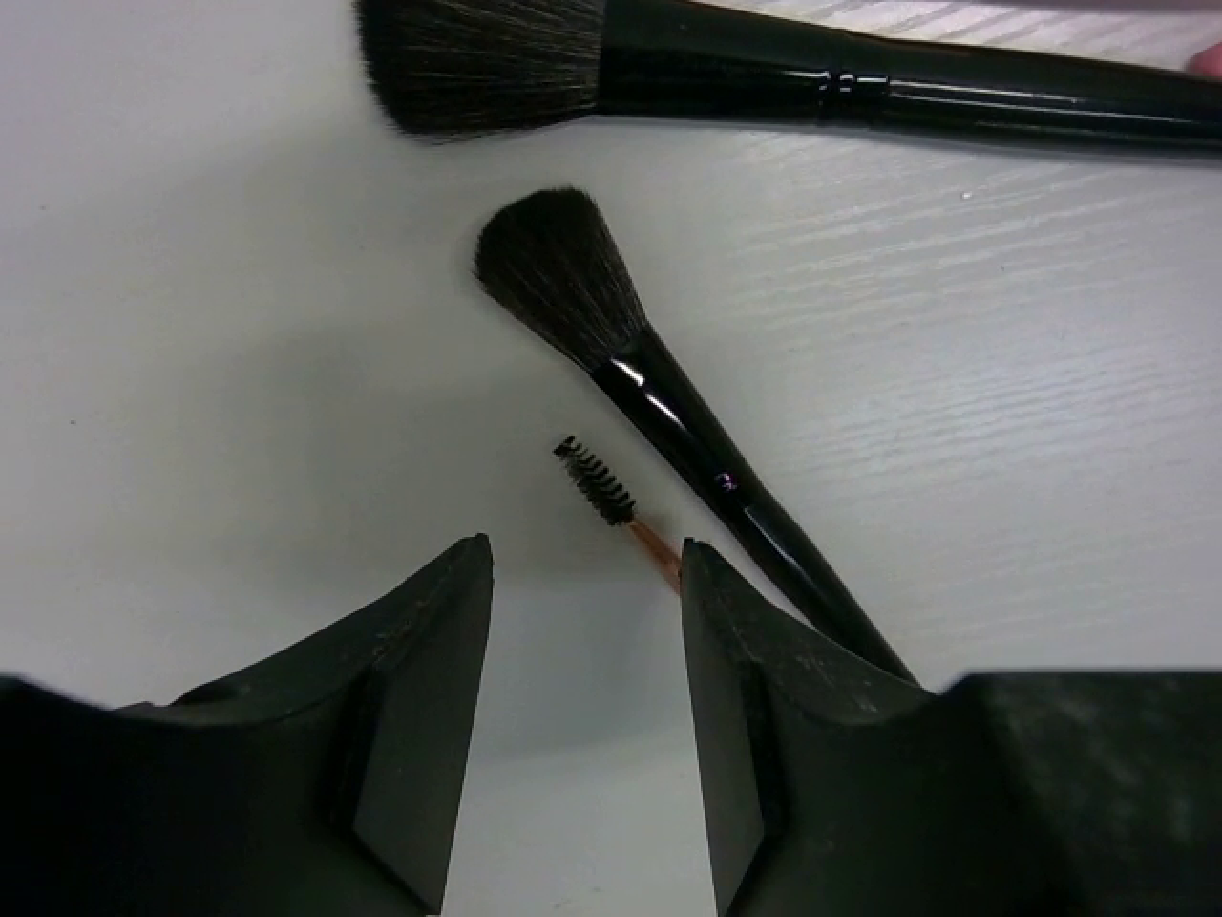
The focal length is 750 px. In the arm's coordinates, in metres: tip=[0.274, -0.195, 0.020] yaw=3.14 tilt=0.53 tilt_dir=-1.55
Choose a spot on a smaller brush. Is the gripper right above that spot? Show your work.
Smaller brush: pixel (650, 383)
Where the gripper would land: (587, 523)
Gap right in the image ≈ 0.013 m
Gap up in the image ≈ 0.033 m
Image right, in the arm's axes = (cos(yaw), sin(yaw)) = (cos(3.14), sin(3.14)) = (-1.000, 0.002)
Image up, in the arm's axes = (-sin(yaw), cos(yaw)) = (-0.002, -1.000)
Move = gap right × image right + gap up × image up = 0.013 × (-1.000, 0.002) + 0.033 × (-0.002, -1.000) = (-0.013, -0.033) m
Goal = tip + move = (0.274, -0.195) + (-0.013, -0.033) = (0.261, -0.228) m
Length of the move = √((-0.013)² + (-0.033)²) = 0.035 m
Lined up (within 0.02 m)? 0.035 ≥ 0.02, so no
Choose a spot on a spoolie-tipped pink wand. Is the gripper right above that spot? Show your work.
Spoolie-tipped pink wand: pixel (596, 478)
Where the gripper would land: (587, 523)
Gap right in the image ≈ 0.002 m
Gap up in the image ≈ 0.011 m
Image right, in the arm's axes = (cos(yaw), sin(yaw)) = (cos(3.14), sin(3.14)) = (-1.000, 0.002)
Image up, in the arm's axes = (-sin(yaw), cos(yaw)) = (-0.002, -1.000)
Move = gap right × image right + gap up × image up = 0.002 × (-1.000, 0.002) + 0.011 × (-0.002, -1.000) = (-0.002, -0.011) m
Goal = tip + move = (0.274, -0.195) + (-0.002, -0.011) = (0.272, -0.206) m
Length of the move = √((-0.002)² + (-0.011)²) = 0.011 m
Lined up (within 0.02 m)? 0.011 < 0.02, so yes
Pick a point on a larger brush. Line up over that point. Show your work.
Larger brush: pixel (764, 77)
Where the gripper would land: (587, 523)
Gap right in the image ≈ 0.031 m
Gap up in the image ≈ 0.085 m
Image right, in the arm's axes = (cos(yaw), sin(yaw)) = (cos(3.14), sin(3.14)) = (-1.000, 0.002)
Image up, in the arm's axes = (-sin(yaw), cos(yaw)) = (-0.002, -1.000)
Move = gap right × image right + gap up × image up = 0.031 × (-1.000, 0.002) + 0.085 × (-0.002, -1.000) = (-0.031, -0.085) m
Goal = tip + move = (0.274, -0.195) + (-0.031, -0.085) = (0.243, -0.280) m
Length of the move = √((-0.031)² + (-0.085)²) = 0.090 m
Lined up before moving (within 0.02 m)? 0.090 ≥ 0.02, so no
